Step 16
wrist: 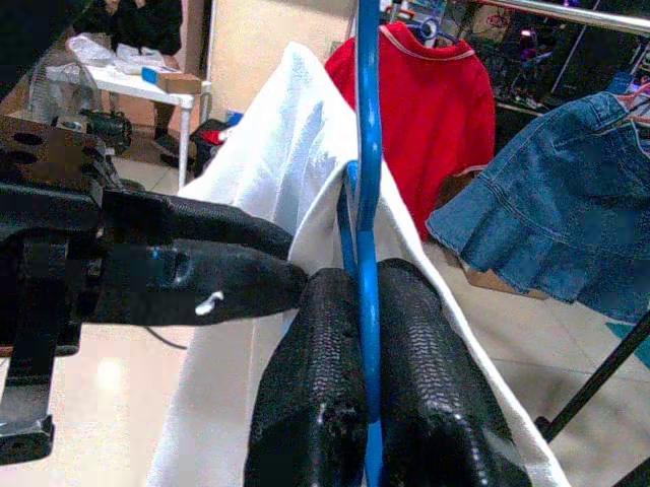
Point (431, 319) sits 7 cm from the camera.
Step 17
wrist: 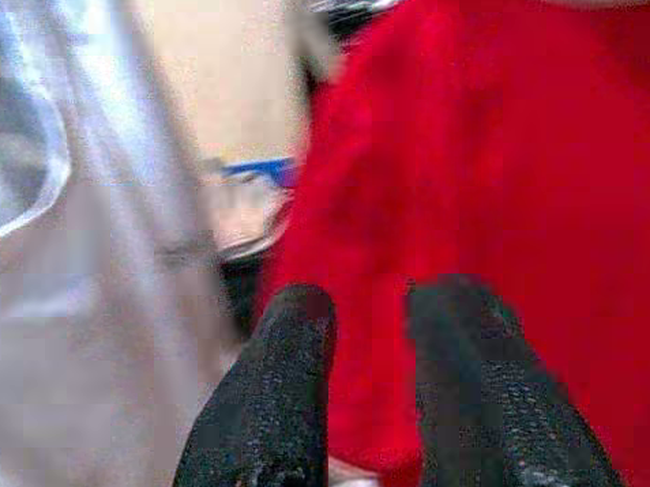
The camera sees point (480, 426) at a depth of 6 cm.
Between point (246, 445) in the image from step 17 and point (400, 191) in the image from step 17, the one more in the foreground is point (246, 445) in the image from step 17.
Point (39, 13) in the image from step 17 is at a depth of 24 cm.
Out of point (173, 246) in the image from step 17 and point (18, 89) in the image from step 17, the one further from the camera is point (173, 246) in the image from step 17.
